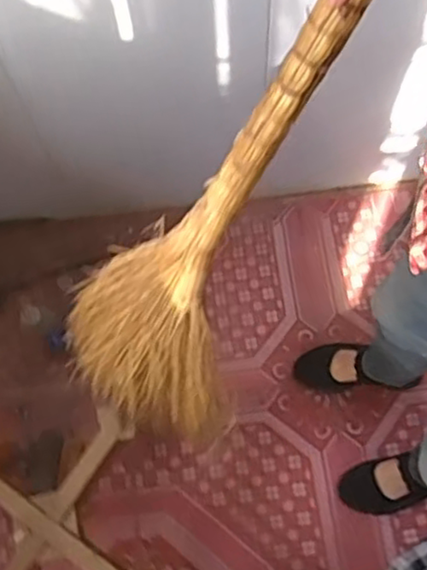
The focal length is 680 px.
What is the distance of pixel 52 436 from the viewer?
1317 mm

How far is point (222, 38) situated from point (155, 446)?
0.754m

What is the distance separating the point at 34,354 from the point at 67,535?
49.4 cm

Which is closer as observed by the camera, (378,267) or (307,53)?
(307,53)

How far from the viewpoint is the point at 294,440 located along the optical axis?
4.286 feet

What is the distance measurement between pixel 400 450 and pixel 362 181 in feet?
1.869

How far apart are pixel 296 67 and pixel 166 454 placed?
877mm

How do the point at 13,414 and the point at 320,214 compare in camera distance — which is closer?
the point at 13,414

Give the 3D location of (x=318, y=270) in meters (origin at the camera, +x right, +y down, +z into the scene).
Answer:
(0.219, -0.032, 1.437)

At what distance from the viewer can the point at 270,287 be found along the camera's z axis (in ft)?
4.663

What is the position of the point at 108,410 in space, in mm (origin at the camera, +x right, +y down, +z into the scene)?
(-149, 177, 985)

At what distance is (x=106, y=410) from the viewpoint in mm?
985

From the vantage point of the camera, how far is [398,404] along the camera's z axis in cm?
132.9

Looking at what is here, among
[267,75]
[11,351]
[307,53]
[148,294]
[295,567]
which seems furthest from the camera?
[11,351]

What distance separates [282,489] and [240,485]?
7.7cm

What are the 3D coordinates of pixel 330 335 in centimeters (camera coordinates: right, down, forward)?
(23.3, 9.9, 136.8)

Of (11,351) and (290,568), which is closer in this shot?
(290,568)

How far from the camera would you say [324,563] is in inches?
48.92

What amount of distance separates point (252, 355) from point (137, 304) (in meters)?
0.527

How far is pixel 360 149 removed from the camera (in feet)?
4.812

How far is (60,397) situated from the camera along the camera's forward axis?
1.347 metres

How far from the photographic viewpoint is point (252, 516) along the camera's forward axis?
4.194ft

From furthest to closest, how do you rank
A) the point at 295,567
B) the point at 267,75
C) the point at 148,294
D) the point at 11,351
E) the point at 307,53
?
the point at 11,351 → the point at 295,567 → the point at 267,75 → the point at 148,294 → the point at 307,53
